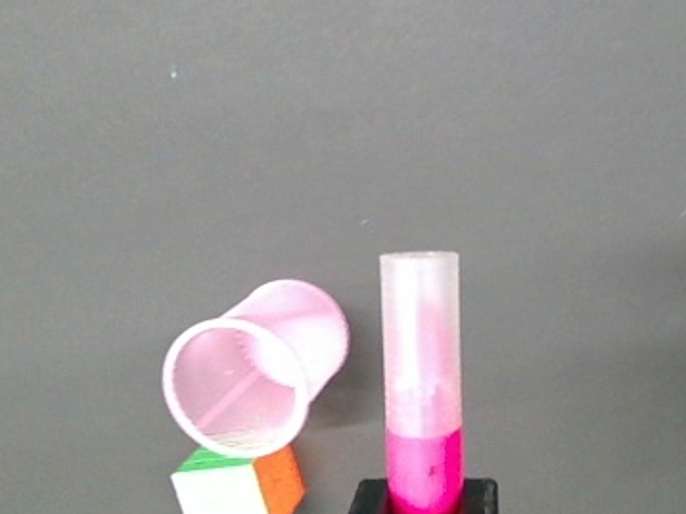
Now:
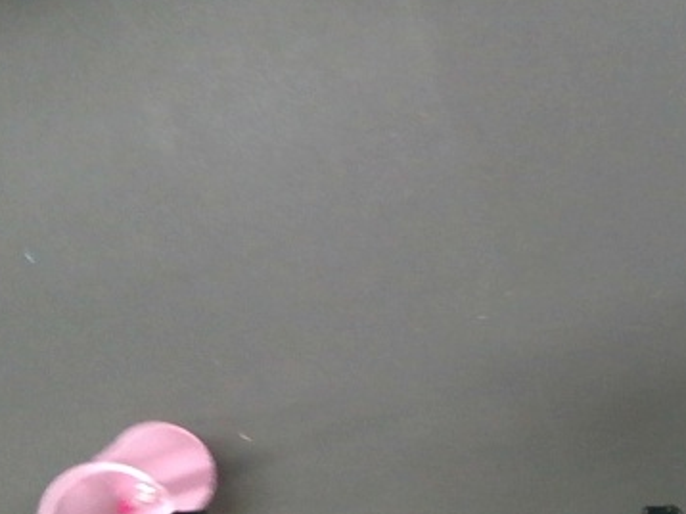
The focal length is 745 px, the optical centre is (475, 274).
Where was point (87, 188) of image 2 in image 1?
out of view
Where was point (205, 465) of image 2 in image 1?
[339, 332]
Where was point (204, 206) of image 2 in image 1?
[370, 33]
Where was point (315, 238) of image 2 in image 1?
[495, 89]
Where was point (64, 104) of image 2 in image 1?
out of view
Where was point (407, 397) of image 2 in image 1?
[576, 295]
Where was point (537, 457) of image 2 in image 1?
out of view
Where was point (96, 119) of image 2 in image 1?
out of view
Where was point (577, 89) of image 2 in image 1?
out of view
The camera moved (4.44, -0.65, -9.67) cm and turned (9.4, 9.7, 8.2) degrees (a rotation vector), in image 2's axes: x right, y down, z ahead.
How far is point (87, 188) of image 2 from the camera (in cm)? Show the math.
Same point in image 1: out of view, so can't triangulate
Depth by eye ≈ 55.3 cm
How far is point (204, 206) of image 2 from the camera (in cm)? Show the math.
Same point in image 1: (370, 33)
Lens distortion: small
Corrected for the turn = (370, 33) rotated by (-9.4, -9.7, -8.2) degrees = (218, 181)
Shift in y = 181 - 206 = -25 px
Pixels from centre = 181 - 274 = -93 px
Depth = (focal length × move down - pixels from centre × move ahead) / shift = (745 × (-0.65) - (-93) × (-9.67)) / (-25) = (-484.25 - 899.31) / (-25) = -1383.56 / (-25) = 55.3 cm
